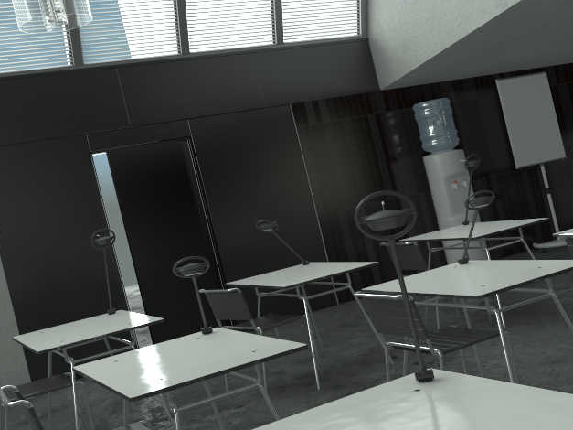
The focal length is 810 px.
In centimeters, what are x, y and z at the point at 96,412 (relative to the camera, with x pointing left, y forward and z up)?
(127, 544, -132)

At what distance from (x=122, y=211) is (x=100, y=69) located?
1270 mm

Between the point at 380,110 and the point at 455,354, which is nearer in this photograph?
the point at 455,354

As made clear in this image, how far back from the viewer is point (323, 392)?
4835mm

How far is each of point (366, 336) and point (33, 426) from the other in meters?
3.57

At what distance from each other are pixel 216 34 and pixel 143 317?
3589 mm

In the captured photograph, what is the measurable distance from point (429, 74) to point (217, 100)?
2.24m

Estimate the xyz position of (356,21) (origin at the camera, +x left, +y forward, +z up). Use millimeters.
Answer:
(-714, 8199, 1964)

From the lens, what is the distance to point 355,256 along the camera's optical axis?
7.96 m

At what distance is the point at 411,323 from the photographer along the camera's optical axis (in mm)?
2153

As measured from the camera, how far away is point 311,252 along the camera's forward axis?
7758 mm

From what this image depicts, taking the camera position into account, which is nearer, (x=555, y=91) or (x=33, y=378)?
(x=33, y=378)

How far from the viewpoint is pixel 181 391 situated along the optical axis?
5568 mm

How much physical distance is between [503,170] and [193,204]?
143 inches

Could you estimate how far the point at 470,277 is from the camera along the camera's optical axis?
385cm

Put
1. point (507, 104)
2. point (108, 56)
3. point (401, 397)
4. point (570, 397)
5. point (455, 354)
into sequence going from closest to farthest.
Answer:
1. point (570, 397)
2. point (401, 397)
3. point (455, 354)
4. point (108, 56)
5. point (507, 104)

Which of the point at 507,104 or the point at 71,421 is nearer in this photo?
the point at 71,421

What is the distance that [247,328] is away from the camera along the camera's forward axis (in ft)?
16.6

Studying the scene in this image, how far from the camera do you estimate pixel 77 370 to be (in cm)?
343

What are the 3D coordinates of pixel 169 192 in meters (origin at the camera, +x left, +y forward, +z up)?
(1.03, 7.08, 0.20)

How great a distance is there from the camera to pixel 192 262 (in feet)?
23.5

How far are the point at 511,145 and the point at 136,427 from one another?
20.5 ft

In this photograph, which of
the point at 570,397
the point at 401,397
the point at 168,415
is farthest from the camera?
the point at 168,415
